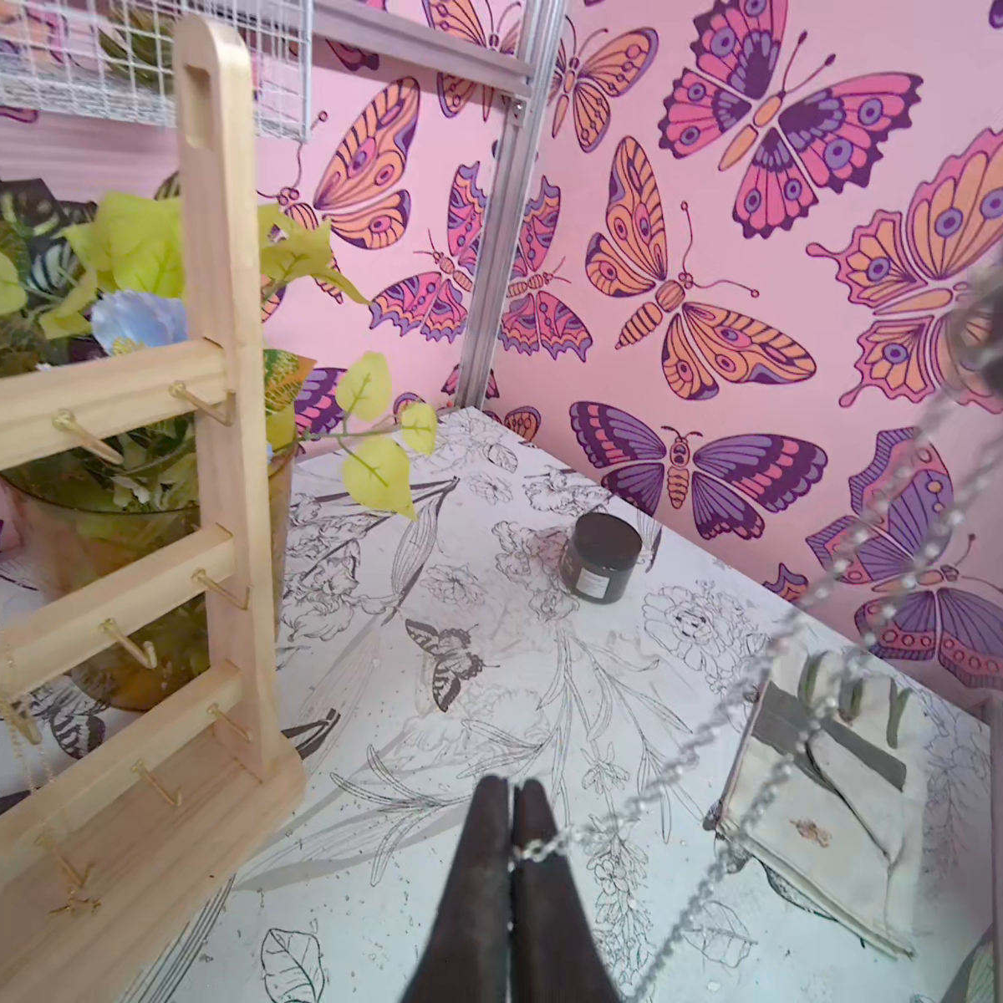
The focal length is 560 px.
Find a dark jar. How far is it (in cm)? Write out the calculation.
Location: (603, 548)
Edge pixels: (587, 599), (614, 516)
Size in the image = sqrt((614 - 587)^2 + (599 - 516)^2) = 87 px
Physical size ≈ 8.5 cm
Depth = focal length * physical size / size in the image = 560 * 8.5 / 87 = 54.7 cm
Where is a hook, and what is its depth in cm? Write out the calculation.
Location: (230, 402)
Edge pixels: (175, 397), (235, 410)
Size in the image = sqrt((235 - 175)^2 + (410 - 397)^2) = 61 px
Physical size ≈ 2.4 cm
Depth = focal length * physical size / size in the image = 560 * 2.4 / 61 = 22.0 cm
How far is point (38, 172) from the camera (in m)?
0.394
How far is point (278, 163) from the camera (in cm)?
52.6
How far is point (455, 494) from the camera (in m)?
0.675
